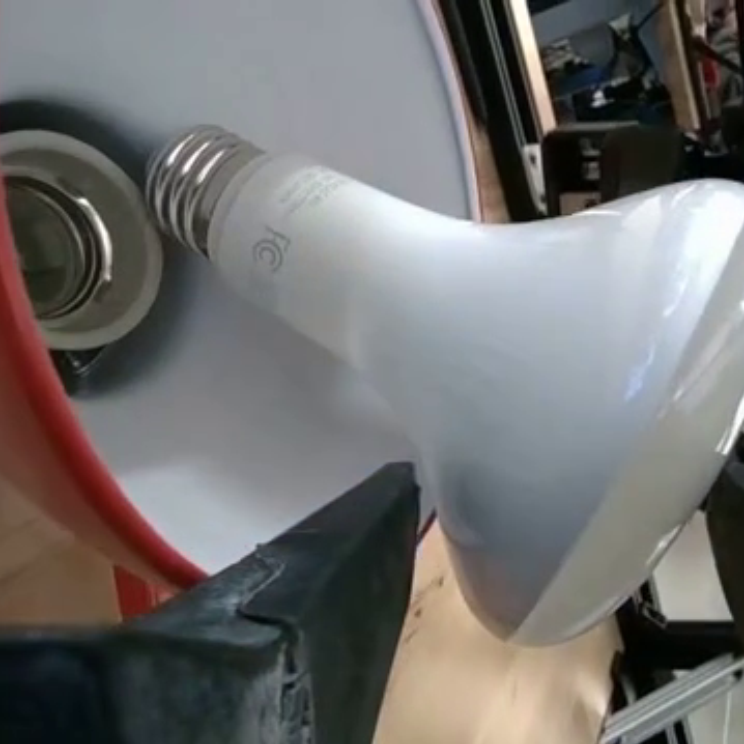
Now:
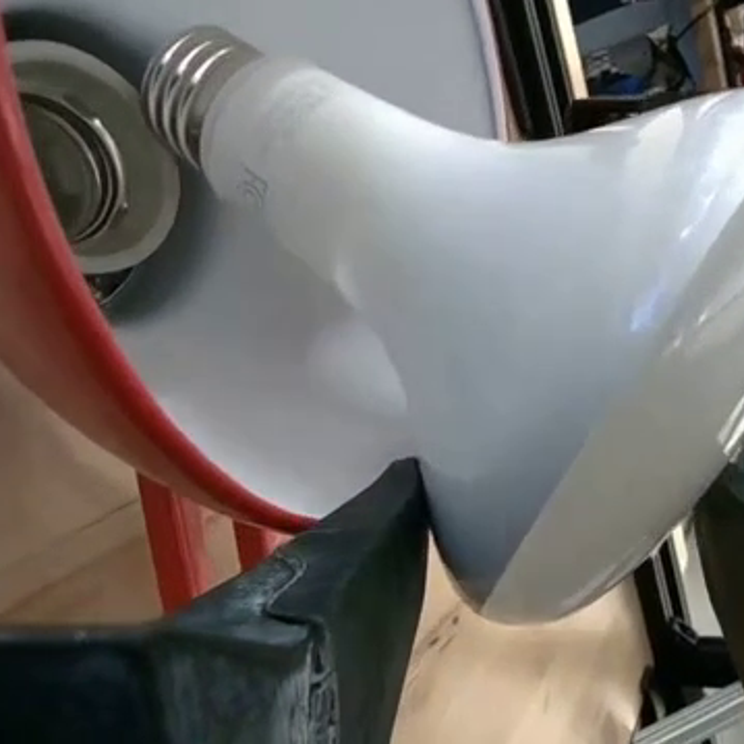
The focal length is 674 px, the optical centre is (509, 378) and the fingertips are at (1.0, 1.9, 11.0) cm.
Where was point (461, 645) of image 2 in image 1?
[426, 633]
